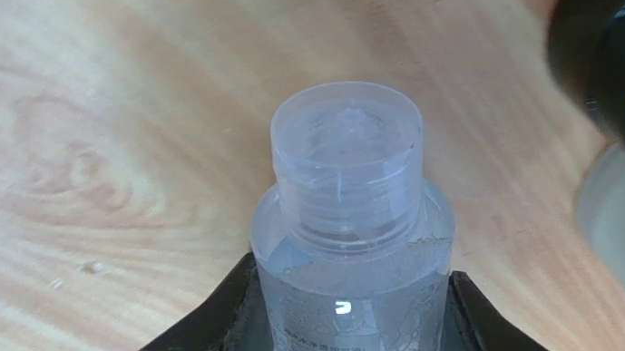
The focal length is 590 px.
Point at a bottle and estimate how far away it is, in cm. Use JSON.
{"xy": [351, 219], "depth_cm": 10.4}
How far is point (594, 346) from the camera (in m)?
0.228
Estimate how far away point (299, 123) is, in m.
0.105
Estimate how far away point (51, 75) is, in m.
0.107
